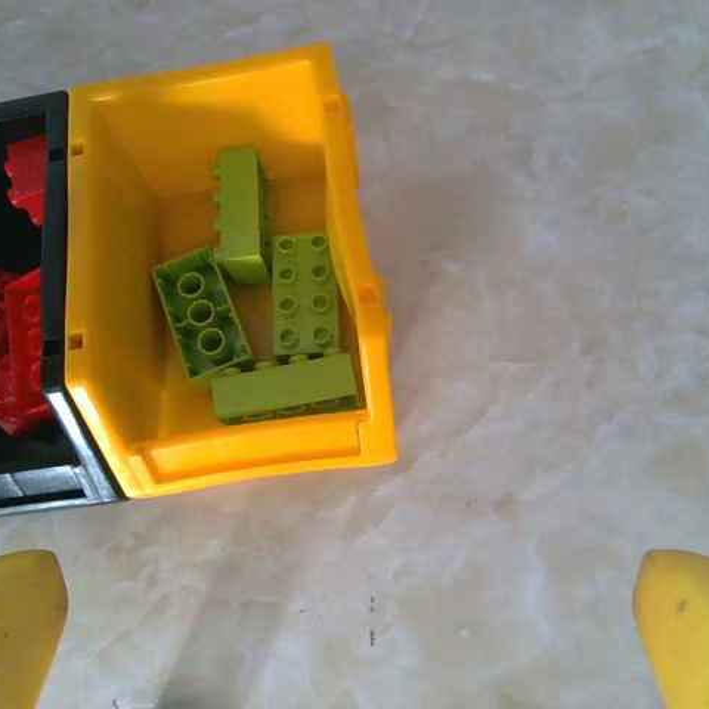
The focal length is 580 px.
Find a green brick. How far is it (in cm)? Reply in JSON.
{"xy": [303, 387], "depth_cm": 25.5}
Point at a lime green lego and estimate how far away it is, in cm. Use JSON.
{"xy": [191, 287], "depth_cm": 29.3}
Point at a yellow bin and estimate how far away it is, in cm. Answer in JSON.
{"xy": [148, 136], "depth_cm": 27.7}
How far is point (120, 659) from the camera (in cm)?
26.4
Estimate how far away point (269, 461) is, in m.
0.248
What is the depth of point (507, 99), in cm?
32.9
